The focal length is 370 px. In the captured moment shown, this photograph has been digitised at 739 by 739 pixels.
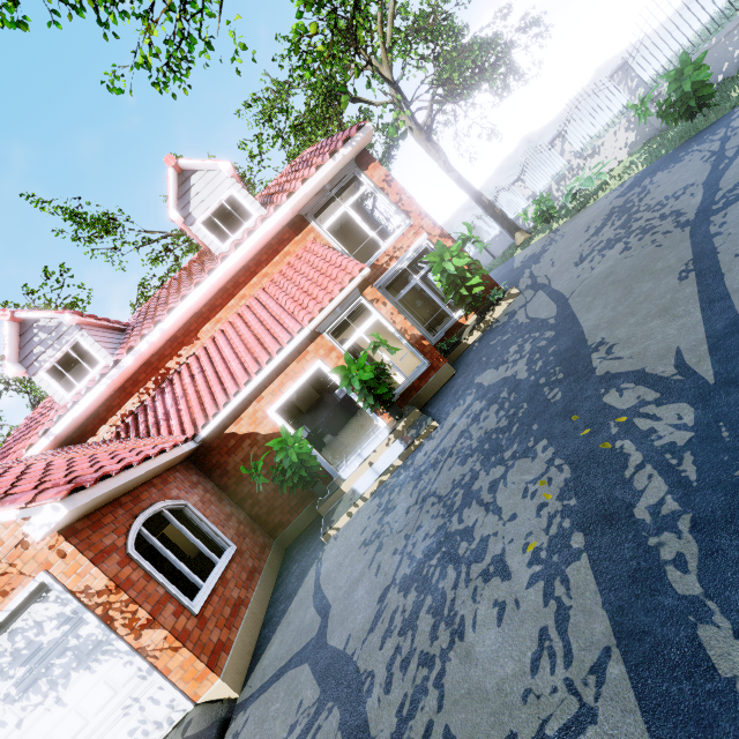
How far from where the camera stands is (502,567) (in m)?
2.93

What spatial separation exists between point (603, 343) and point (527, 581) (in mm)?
3056

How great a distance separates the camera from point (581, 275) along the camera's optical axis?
7156mm

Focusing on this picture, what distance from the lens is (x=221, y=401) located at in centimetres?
834

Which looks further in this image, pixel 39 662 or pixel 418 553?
pixel 39 662

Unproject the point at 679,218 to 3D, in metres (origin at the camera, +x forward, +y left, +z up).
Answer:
(5.53, -4.64, 2.26)

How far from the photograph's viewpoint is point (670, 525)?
84.8 inches

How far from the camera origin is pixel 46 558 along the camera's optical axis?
460cm

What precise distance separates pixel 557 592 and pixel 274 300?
29.2 feet

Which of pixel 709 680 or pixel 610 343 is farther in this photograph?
pixel 610 343

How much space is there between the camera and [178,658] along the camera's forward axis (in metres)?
4.71

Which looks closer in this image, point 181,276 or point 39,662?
point 39,662

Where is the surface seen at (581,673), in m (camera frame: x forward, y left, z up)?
(1.93, -1.11, -1.59)

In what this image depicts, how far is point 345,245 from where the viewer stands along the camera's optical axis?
15.3m

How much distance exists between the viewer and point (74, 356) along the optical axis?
10.3m

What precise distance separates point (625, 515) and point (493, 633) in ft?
3.91

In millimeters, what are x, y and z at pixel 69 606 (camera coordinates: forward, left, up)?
(4719, 3827, -3030)

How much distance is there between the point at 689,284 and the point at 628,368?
1.29 m

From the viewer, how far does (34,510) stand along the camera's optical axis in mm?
4309

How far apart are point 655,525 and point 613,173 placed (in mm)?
14946

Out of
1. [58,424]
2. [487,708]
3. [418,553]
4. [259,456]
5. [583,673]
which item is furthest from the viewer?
[58,424]

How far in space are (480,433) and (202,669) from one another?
474cm

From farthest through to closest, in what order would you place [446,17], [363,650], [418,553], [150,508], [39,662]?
[446,17] > [150,508] > [39,662] > [418,553] > [363,650]
